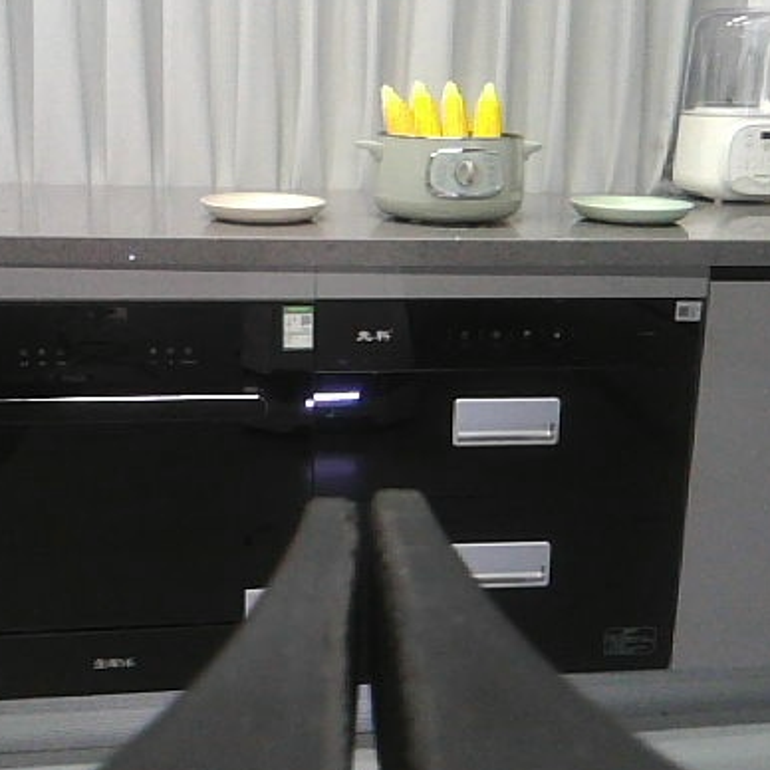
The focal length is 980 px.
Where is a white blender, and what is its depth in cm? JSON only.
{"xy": [739, 106], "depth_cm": 192.2}
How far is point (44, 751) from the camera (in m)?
1.522
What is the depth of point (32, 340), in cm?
136.5
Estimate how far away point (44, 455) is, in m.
1.401
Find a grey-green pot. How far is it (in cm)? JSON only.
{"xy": [447, 177], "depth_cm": 147.4}
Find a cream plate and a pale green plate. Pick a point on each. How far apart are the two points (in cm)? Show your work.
Cream plate: pixel (260, 207), depth ≈ 159.9 cm
Pale green plate: pixel (636, 209), depth ≈ 156.6 cm
Difference across the image ≈ 59.9 cm
Depth difference = 159.9 - 156.6 = 3.3 cm
Distance = √(difference across the image² + depth difference²) = √(59.9² + 3.3²) = 60.0 cm
